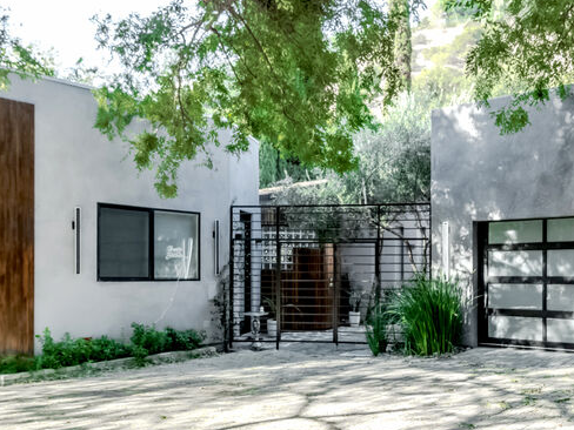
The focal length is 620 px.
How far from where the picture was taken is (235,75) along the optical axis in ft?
27.1

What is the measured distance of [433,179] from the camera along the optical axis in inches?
417

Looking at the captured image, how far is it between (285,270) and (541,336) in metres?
6.40

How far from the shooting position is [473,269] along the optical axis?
32.4ft

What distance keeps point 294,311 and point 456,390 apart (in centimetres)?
784

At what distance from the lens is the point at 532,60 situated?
7150mm

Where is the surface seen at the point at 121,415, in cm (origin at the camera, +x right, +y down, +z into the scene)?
(-154, 194, 620)

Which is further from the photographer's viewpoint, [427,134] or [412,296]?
[427,134]

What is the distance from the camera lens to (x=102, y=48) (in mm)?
8499

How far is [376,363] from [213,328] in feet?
11.3

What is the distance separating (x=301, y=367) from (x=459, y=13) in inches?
203

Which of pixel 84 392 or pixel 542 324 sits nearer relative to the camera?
pixel 84 392

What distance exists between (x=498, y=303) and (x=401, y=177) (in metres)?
7.57

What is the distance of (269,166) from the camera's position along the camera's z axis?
2527cm

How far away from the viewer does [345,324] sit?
46.4ft

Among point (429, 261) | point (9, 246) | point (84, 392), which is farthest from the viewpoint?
point (429, 261)

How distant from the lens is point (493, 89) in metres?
7.83

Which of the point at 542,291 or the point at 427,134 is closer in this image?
the point at 542,291

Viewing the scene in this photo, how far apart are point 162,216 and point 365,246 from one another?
22.3 feet

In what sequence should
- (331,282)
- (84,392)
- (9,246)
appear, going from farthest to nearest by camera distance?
(331,282) → (9,246) → (84,392)

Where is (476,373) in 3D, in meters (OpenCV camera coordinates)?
(2.48, 2.07, 7.64)

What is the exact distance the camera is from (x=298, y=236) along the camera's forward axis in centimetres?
1558

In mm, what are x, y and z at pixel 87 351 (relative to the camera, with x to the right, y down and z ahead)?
(-2716, 1960, 9243)
